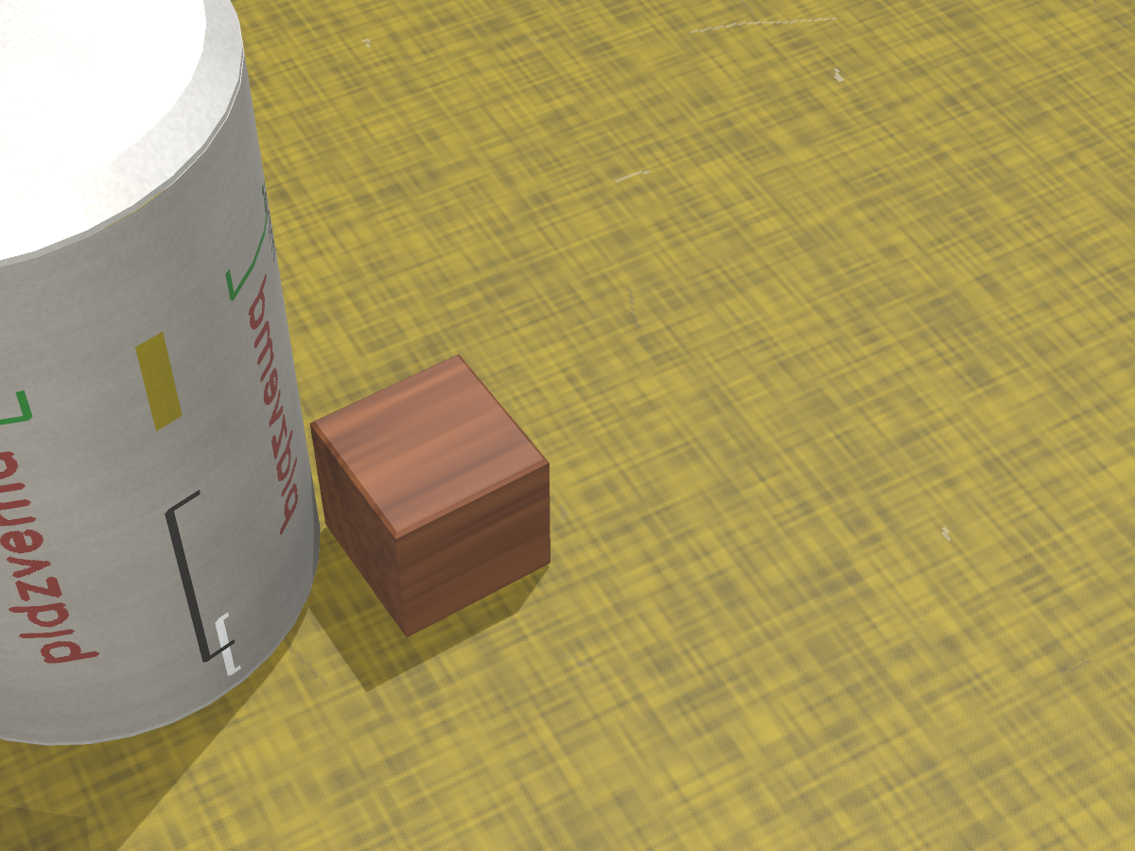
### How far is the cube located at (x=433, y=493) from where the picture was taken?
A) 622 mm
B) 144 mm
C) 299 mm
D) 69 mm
C

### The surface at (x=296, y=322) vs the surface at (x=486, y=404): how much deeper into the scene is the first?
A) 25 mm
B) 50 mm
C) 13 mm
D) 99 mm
B

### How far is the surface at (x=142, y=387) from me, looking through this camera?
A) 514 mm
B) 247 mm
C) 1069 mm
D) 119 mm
B

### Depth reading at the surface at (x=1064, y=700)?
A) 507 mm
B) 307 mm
B

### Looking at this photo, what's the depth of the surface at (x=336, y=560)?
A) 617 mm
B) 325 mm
B

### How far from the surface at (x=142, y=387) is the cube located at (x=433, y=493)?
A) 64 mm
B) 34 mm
A

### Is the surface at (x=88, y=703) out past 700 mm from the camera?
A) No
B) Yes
A

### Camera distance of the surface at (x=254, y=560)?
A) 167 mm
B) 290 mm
B

